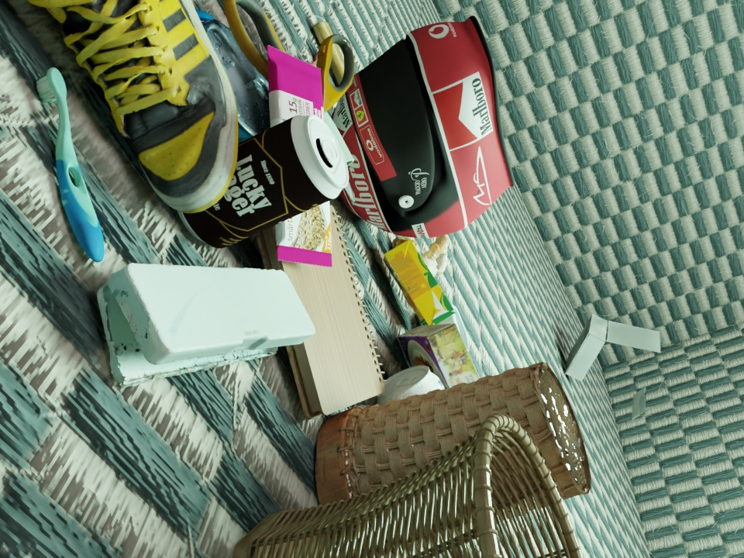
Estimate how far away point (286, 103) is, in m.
0.639
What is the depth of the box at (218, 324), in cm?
52.5
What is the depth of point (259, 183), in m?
0.540
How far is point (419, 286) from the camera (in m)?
0.941
